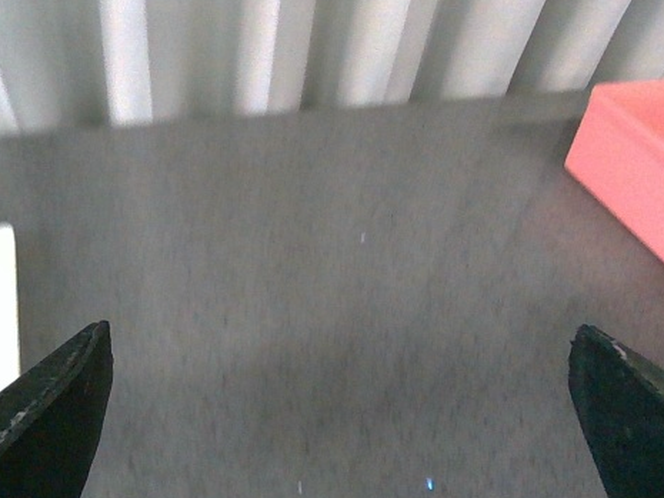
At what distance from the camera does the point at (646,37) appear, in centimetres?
81.5 cm
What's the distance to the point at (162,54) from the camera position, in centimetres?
59.1 cm
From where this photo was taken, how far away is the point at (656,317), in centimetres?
56.2 cm
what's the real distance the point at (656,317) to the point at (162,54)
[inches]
22.0 in
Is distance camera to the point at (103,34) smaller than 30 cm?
no
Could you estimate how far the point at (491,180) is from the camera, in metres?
0.680 m
